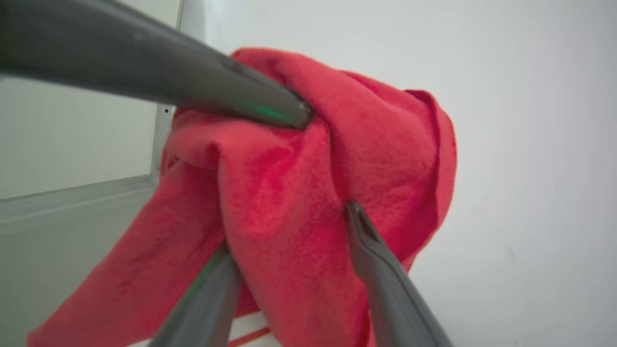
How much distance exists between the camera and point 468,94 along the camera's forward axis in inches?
18.66

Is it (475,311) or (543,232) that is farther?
(475,311)

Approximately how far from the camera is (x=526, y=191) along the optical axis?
451 millimetres

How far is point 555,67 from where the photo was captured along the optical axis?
1.286 ft

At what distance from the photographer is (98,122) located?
0.571 m

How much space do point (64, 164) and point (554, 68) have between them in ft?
3.493

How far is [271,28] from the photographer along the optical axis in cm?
69.5

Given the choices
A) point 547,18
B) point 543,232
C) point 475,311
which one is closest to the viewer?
point 547,18

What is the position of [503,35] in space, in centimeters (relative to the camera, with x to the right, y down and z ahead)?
(37.6, -30.1, 42.3)

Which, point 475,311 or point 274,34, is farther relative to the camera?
point 274,34

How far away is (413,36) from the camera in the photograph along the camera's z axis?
1.661 feet

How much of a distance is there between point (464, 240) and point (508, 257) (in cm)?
8.9

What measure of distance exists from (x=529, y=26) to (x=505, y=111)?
154 mm

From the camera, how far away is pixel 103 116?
1.895 feet

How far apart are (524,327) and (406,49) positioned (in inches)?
26.79

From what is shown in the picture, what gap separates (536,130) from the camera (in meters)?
0.426

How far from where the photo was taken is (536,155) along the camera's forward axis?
0.433 m

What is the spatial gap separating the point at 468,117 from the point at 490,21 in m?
0.183

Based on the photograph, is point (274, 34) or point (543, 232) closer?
point (543, 232)

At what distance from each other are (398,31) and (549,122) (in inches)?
14.08

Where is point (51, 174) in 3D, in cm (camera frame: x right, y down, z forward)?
(-61.4, -4.3, 53.4)

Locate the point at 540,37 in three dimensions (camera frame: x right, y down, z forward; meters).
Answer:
(0.427, -0.282, 0.394)

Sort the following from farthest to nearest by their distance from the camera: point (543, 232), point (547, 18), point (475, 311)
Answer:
point (475, 311)
point (543, 232)
point (547, 18)
